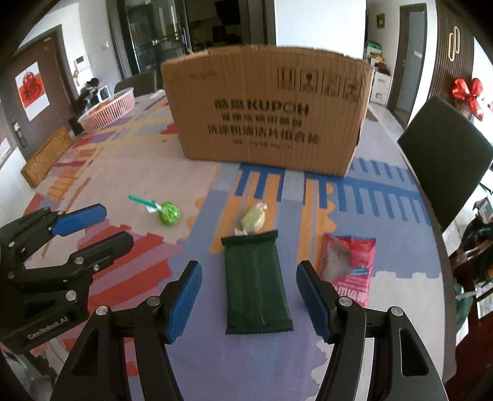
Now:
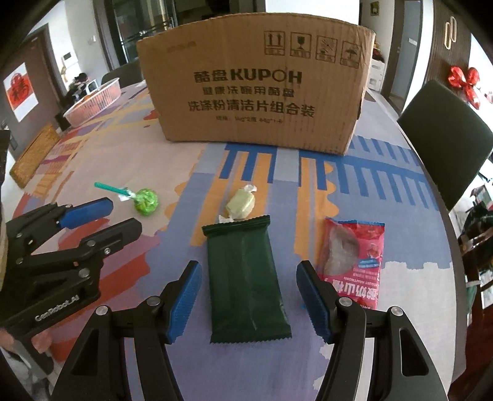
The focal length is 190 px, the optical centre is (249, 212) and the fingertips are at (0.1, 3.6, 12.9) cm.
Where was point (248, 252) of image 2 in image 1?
[259, 261]
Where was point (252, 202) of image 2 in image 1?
[263, 218]
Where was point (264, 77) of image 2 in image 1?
[276, 108]
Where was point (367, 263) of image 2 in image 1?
[358, 271]
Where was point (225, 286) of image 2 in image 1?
[239, 289]
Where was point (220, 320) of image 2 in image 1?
[235, 316]
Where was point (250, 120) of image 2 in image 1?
[263, 145]
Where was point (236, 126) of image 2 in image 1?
[249, 149]
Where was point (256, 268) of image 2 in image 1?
[265, 274]
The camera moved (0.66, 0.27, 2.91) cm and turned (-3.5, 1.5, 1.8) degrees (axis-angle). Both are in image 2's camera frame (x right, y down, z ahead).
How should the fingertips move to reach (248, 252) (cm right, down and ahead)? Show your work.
In image 1: (259, 261)
Lens distortion: small
Without the rotation = (259, 261) rotated by (3.5, -1.5, -1.8) degrees = (255, 248)
Parallax in x = 255 - 248 = 7 px, too small to triangulate
Depth ≈ 13.2 cm
Right of the camera = (x - centre x) * depth / focal length = (248 - 249) * 13.2 / 190 = -0.1 cm
Down from the camera = (y - centre y) * depth / focal length = (252 - 212) * 13.2 / 190 = 2.8 cm
From the fingertips = (right, down, depth) - fingertips = (-0.1, 2.8, 13.2) - (0.1, 3.6, 12.9) = (-0.2, -0.8, 0.3) cm
Between the fingers? yes
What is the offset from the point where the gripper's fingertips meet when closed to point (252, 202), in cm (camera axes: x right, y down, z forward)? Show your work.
In image 1: (263, 218)
Lens distortion: small
Without the rotation = (263, 218) rotated by (3.5, -1.5, -1.8) degrees = (258, 206)
Parallax in x = 258 - 252 = 6 px, too small to triangulate
Depth ≈ 16.1 cm
Right of the camera = (x - centre x) * depth / focal length = (252 - 249) * 16.1 / 190 = 0.3 cm
Down from the camera = (y - centre y) * depth / focal length = (202 - 212) * 16.1 / 190 = -0.8 cm
From the fingertips = (right, down, depth) - fingertips = (0.3, -0.8, 16.1) - (0.1, 3.6, 12.9) = (0.2, -4.4, 3.2) cm
Between the fingers? no
